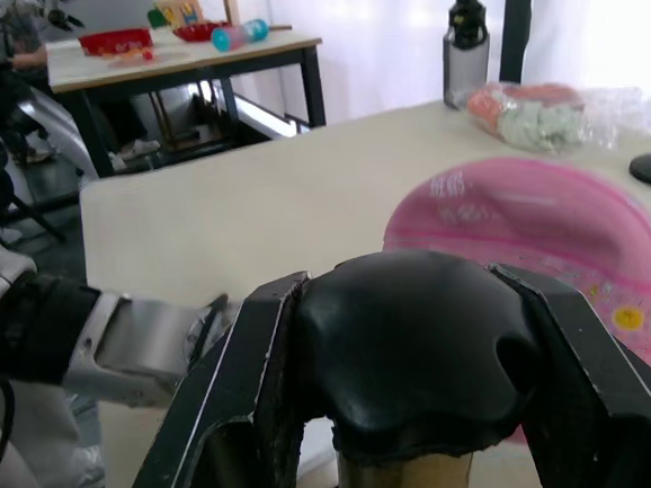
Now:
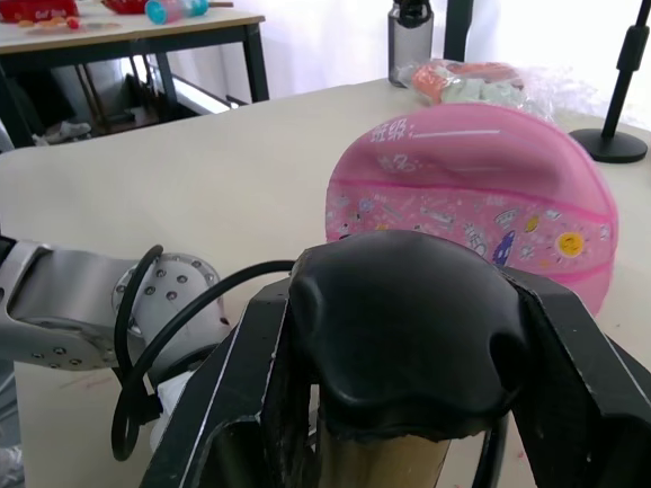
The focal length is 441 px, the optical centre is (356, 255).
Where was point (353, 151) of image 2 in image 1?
[411, 202]
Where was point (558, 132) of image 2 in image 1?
[616, 196]
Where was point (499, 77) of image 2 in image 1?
[558, 99]
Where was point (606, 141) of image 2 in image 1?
out of view
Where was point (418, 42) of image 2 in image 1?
[473, 65]
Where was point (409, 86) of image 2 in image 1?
[464, 109]
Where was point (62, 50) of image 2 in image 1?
[138, 81]
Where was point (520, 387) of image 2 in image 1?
on the gripper
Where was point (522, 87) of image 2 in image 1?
[582, 109]
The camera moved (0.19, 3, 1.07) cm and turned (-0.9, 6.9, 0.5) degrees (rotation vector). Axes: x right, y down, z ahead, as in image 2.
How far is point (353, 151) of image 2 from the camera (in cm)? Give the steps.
Match in image 1: (411, 202)
Lens distortion: small
With the camera's turn undone = (411, 202) rotated by (0.9, -6.9, -0.5) degrees = (357, 195)
Disparity in y = 195 - 151 = 44 px
Pixels from centre = 195 - 255 = -60 px
Depth = (focal length · move down - pixels from centre · move ahead) / disparity = (441 · 3 - (-60) · 1.07) / 44 = (1323 - (-64.2)) / 44 = 1387.2 / 44 = 31.5 cm
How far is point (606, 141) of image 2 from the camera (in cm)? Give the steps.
Match in image 1: out of view, so can't triangulate
Depth by eye ≈ 57.3 cm
